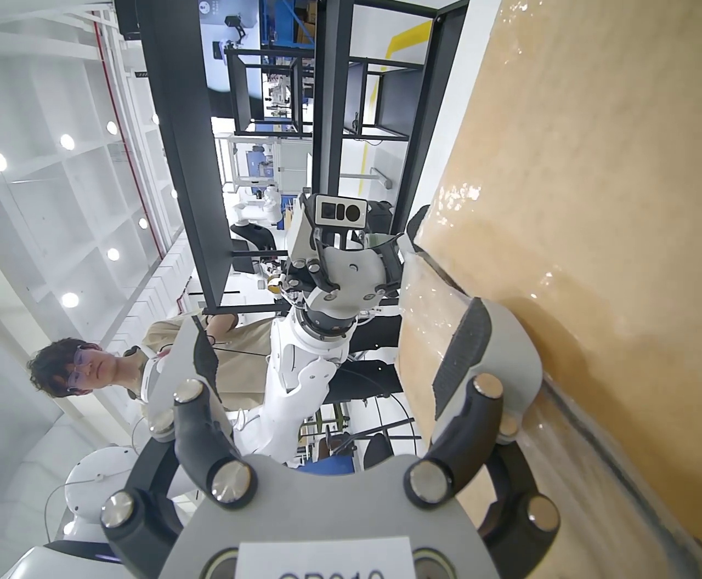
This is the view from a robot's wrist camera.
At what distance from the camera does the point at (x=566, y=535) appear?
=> 8.5 centimeters
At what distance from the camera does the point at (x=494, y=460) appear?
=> 7.4 centimeters
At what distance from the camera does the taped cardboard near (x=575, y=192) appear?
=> 7.5 centimeters
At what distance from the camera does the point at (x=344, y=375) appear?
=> 84.9 centimeters
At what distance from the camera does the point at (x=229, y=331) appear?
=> 93.1 centimeters
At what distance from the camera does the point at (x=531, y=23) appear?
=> 8.0 centimeters
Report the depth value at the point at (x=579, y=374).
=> 7.9 centimeters
